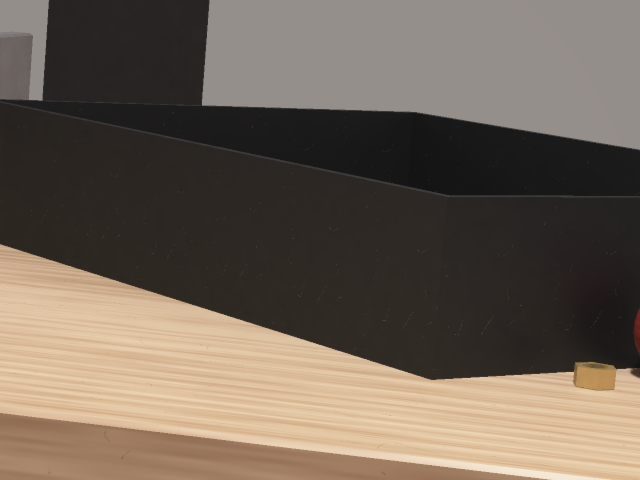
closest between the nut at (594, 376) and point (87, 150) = the nut at (594, 376)
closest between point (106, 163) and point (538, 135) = point (106, 163)
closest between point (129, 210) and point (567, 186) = point (129, 210)
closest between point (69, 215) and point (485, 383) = point (485, 383)
